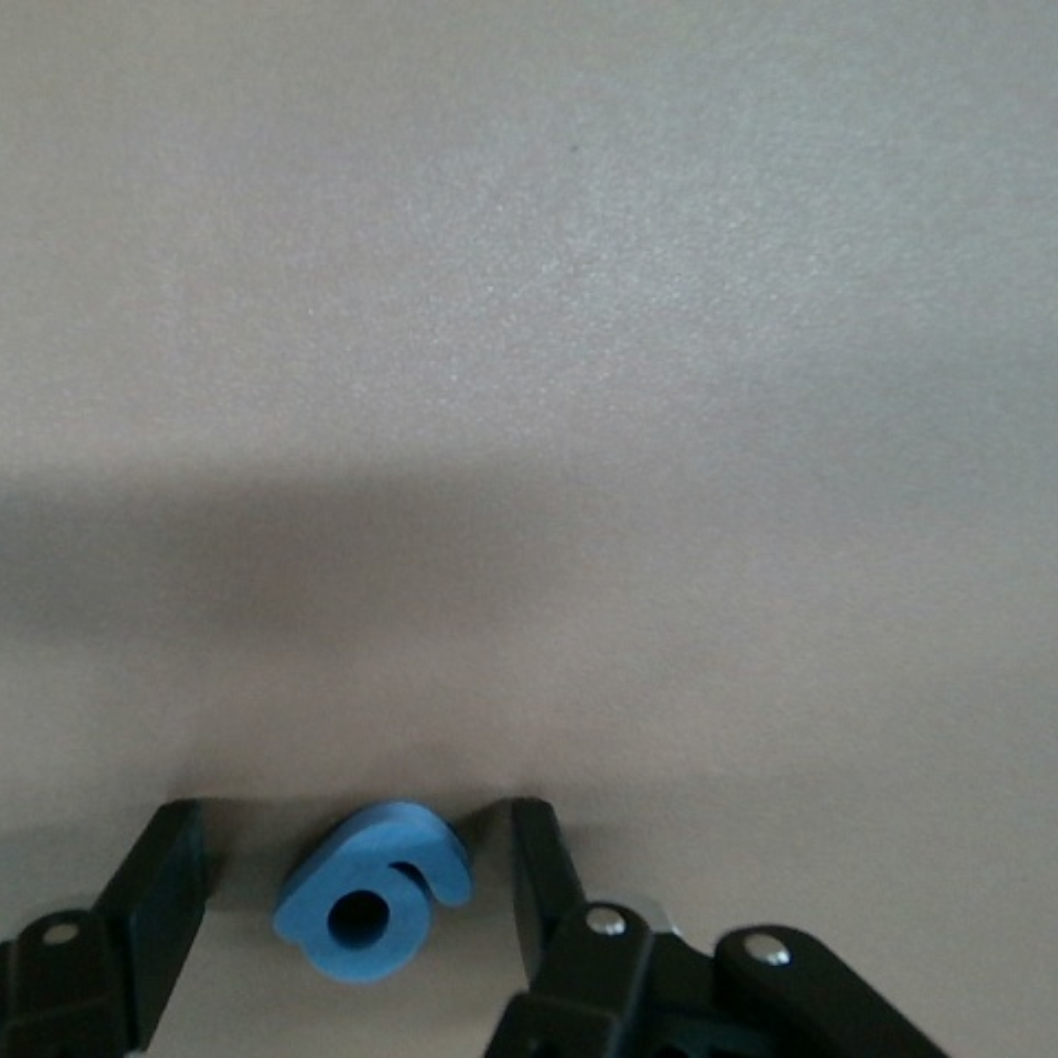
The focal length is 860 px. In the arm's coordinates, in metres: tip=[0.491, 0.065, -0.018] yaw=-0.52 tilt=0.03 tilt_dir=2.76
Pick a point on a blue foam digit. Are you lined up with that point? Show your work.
Blue foam digit: pixel (393, 858)
Going straight down, the gripper lands at: (354, 843)
Offset right in the image ≈ 0.008 m
Offset up in the image ≈ 0.008 m
Image right, in the arm's axes = (cos(yaw), sin(yaw)) = (cos(-0.52), sin(-0.52)) = (0.868, -0.497)
Image up, in the arm's axes = (-sin(yaw), cos(yaw)) = (0.497, 0.868)
Move = offset right × image right + offset up × image up = 0.008 × (0.868, -0.497) + 0.008 × (0.497, 0.868) = (0.011, 0.003) m
Goal = tip + move = (0.491, 0.065) + (0.011, 0.003) = (0.502, 0.068) m
Distance to move = √(0.011² + 0.003²) = 0.011 m
Lined up (within 0.02 m)? 0.011 < 0.02, so yes
